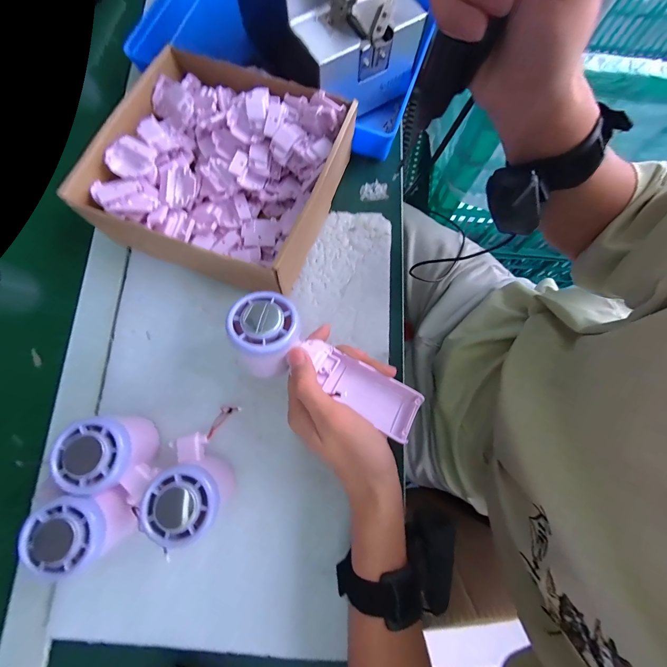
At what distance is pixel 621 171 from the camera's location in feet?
0.83

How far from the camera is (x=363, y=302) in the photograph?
1.019ft

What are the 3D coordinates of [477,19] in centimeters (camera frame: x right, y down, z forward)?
(7.0, -15.3, 14.9)

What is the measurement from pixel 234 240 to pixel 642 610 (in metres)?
0.36

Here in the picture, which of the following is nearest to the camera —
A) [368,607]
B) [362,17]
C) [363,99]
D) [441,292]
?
[368,607]

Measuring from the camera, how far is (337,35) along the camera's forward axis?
0.951ft

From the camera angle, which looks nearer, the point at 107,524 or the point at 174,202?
the point at 107,524

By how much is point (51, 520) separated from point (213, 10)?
1.974 ft

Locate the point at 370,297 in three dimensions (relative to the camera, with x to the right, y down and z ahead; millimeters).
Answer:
(37, -36, 311)

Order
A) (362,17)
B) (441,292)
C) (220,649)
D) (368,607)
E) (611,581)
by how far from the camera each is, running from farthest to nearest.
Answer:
(441,292) → (362,17) → (220,649) → (368,607) → (611,581)

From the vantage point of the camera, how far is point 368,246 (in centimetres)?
32.7

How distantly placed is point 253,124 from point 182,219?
114 mm

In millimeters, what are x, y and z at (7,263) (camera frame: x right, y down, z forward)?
(-371, -79, 347)

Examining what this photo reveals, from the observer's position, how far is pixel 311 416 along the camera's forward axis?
8.58 inches

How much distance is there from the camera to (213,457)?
27.6 centimetres

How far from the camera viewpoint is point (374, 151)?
1.130ft

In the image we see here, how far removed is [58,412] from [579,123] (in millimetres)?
469

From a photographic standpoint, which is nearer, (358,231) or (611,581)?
(611,581)

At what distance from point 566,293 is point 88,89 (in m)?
0.71

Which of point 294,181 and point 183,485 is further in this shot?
point 294,181

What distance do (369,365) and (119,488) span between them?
0.22m

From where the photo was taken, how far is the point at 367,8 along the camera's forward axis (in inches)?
10.93

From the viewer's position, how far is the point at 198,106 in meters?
0.29
